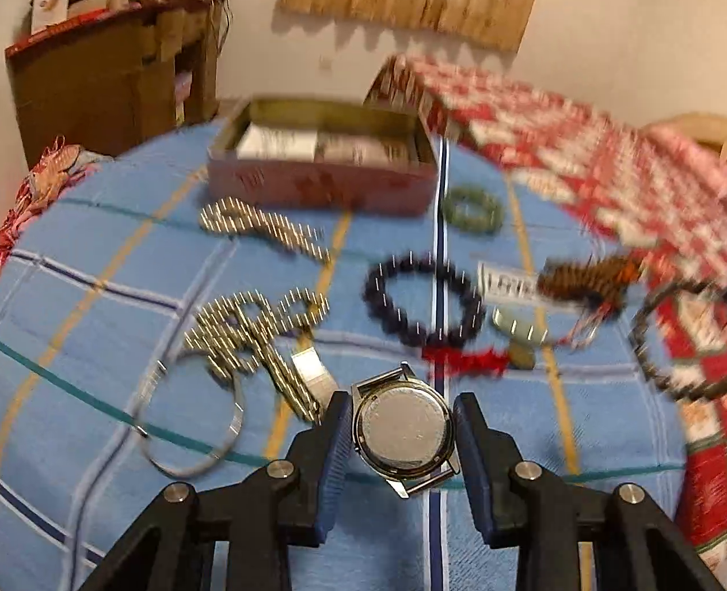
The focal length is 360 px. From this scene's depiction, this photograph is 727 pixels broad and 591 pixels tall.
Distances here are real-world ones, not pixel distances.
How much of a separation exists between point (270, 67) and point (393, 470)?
2.291 metres

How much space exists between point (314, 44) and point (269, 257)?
2.090 metres

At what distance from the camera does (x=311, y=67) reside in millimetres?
1831

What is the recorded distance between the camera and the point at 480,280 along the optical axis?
0.259 m

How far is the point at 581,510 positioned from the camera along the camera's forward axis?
0.188 feet

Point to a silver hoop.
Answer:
(191, 427)

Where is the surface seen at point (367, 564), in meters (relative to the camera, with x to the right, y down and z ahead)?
(-0.002, 0.111, 0.117)

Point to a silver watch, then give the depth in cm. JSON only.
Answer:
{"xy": [402, 436], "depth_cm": 10.6}

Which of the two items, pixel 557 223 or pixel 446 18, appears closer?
pixel 557 223

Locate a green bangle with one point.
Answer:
(474,209)

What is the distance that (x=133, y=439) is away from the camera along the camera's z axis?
0.459ft

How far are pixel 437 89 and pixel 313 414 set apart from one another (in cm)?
83.6

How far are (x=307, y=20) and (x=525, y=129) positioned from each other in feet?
5.674

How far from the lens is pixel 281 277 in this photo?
23.4cm

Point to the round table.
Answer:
(110, 491)

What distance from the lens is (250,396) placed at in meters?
0.172

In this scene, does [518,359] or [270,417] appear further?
[518,359]

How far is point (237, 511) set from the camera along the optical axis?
0.062 m

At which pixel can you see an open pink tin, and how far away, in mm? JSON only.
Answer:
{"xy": [323, 185], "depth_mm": 280}

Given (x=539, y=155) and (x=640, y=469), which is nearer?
(x=640, y=469)

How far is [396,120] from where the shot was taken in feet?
1.239

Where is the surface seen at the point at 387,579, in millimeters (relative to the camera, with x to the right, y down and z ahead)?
(6, 116, 111)

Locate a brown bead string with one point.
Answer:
(588,277)
